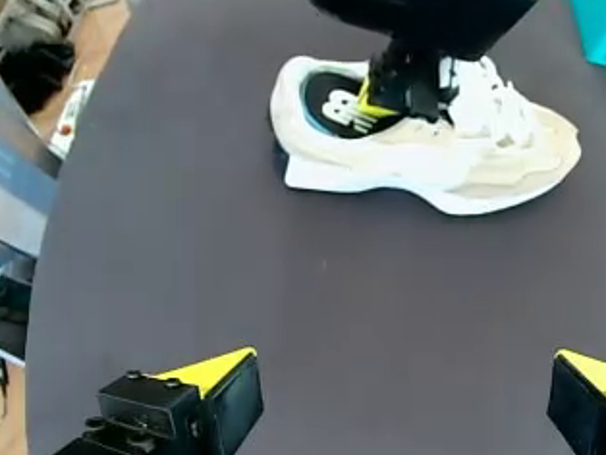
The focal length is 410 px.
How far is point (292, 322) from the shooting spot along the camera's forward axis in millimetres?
355

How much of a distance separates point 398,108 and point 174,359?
0.297 meters

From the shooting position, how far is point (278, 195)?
15.43 inches

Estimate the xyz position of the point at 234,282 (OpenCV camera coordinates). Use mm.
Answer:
(-65, 51, 374)

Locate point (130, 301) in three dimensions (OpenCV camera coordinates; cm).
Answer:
(-17.9, 7.4, 38.4)

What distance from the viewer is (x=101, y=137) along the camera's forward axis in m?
0.450

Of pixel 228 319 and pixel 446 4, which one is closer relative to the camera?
pixel 446 4

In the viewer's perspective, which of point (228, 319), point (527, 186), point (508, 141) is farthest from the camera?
point (228, 319)

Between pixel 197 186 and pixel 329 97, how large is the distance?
0.563ft

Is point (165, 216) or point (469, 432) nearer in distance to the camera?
point (469, 432)

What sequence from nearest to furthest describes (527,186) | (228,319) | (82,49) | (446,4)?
(446,4) < (527,186) < (228,319) < (82,49)

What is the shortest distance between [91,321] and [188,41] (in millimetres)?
351

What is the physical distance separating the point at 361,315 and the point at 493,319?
11.8 cm

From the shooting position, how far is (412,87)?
0.214m

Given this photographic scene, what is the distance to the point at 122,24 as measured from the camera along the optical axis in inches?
62.56

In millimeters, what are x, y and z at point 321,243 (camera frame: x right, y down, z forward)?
(17, 15, 372)

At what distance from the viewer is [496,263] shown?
341 mm

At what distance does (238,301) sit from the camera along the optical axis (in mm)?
368

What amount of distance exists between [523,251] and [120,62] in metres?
0.544

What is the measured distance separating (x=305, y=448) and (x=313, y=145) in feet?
0.845

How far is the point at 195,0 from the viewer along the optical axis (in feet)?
1.645

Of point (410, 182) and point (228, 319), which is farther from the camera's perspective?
point (228, 319)

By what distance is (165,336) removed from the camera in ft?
1.210
